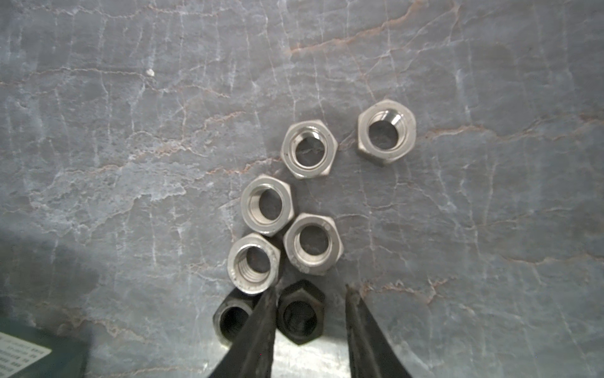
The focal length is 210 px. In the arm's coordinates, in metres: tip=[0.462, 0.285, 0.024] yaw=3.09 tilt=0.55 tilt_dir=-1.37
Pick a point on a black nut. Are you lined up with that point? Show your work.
Black nut: pixel (300, 310)
Where the gripper would land: (307, 303)
Error right in the picture ≈ -0.004 m
Error up in the picture ≈ -0.005 m
Picture right, in the arm's axes = (cos(yaw), sin(yaw)) = (cos(3.09), sin(3.09)) = (-0.999, 0.052)
Picture up, in the arm's axes = (-sin(yaw), cos(yaw)) = (-0.052, -0.999)
Move = error right · picture right + error up · picture up = -0.004 · (-0.999, 0.052) + (-0.005) · (-0.052, -0.999) = (0.004, 0.005) m
Target = tip + move = (0.462, 0.285) + (0.004, 0.005) = (0.466, 0.290) m
Distance to move = √(0.004² + 0.005²) = 0.006 m
Lined up (within 0.02 m)? 0.006 < 0.02, so yes
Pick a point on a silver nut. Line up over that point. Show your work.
Silver nut: pixel (309, 129)
Where the gripper would land: (307, 303)
Error right in the picture ≈ 0.001 m
Error up in the picture ≈ 0.071 m
Picture right, in the arm's axes = (cos(yaw), sin(yaw)) = (cos(3.09), sin(3.09)) = (-0.999, 0.052)
Picture up, in the arm's axes = (-sin(yaw), cos(yaw)) = (-0.052, -0.999)
Move = error right · picture right + error up · picture up = 0.001 · (-0.999, 0.052) + 0.071 · (-0.052, -0.999) = (-0.005, -0.071) m
Target = tip + move = (0.462, 0.285) + (-0.005, -0.071) = (0.457, 0.214) m
Distance to move = √((-0.005)² + (-0.071)²) = 0.071 m
Lined up to begin with (within 0.02 m)? 0.071 ≥ 0.02, so no
